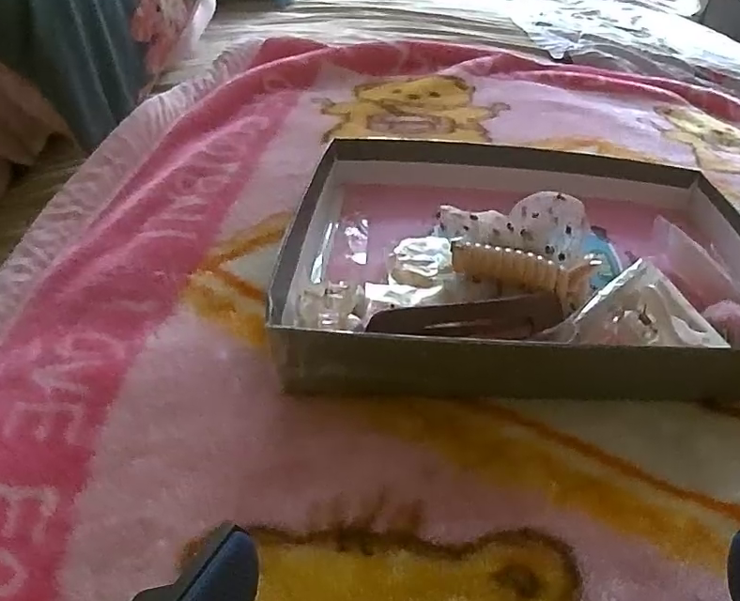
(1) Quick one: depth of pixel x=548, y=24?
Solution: Its depth is about 103.4 centimeters.
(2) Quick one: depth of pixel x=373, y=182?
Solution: Its depth is about 44.7 centimeters.
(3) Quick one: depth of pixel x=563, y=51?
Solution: Its depth is about 86.3 centimeters.
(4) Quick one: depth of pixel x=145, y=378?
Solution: Its depth is about 29.0 centimeters.
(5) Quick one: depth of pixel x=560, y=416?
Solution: Its depth is about 25.8 centimeters.
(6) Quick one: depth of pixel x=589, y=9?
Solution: Its depth is about 134.3 centimeters.
